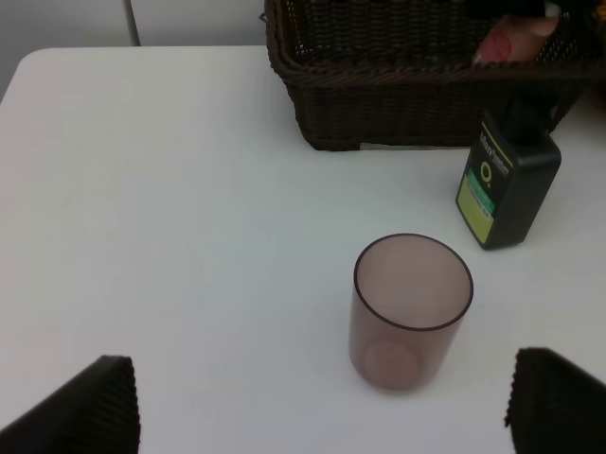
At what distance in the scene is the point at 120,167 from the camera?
51.4 centimetres

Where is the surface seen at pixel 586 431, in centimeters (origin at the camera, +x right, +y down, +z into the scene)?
(4.5, 3.2, 9.3)

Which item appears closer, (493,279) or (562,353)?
(562,353)

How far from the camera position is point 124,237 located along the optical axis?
18.13 inches

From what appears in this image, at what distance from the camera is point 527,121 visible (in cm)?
38.4

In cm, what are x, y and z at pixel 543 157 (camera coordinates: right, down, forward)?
(15.7, -4.9, 38.8)

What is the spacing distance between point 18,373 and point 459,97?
39.0cm

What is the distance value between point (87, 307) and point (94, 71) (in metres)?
0.30

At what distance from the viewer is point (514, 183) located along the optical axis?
15.70 inches

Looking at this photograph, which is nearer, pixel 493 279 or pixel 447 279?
pixel 447 279

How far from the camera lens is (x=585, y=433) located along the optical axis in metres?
0.09

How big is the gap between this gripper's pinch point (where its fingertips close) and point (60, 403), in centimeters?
5.2

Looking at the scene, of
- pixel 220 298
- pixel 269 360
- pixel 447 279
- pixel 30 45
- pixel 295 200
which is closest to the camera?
pixel 447 279

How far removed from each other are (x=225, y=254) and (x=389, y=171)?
0.17 m

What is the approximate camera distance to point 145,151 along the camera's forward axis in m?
0.53

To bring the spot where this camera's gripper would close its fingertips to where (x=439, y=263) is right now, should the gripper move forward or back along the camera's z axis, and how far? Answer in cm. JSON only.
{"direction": "forward", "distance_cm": 22.9}

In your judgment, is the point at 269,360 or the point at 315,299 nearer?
the point at 269,360

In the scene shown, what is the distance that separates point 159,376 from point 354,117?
26.4 cm

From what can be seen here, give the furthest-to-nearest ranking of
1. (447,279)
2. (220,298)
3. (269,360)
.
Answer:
(220,298) > (269,360) > (447,279)

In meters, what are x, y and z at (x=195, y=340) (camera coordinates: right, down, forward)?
(-0.079, 0.076, 0.401)

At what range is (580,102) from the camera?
0.60 m

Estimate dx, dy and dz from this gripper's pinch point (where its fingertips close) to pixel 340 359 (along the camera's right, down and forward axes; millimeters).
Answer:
(19, 59, 271)

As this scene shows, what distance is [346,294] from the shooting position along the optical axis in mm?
431

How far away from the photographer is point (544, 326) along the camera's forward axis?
16.48 inches

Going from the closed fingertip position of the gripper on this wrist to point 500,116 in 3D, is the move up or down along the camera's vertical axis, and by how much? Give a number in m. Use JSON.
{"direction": "up", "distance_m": 0.114}

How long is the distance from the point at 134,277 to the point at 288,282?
11.6 cm

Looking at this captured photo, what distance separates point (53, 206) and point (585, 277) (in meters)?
0.43
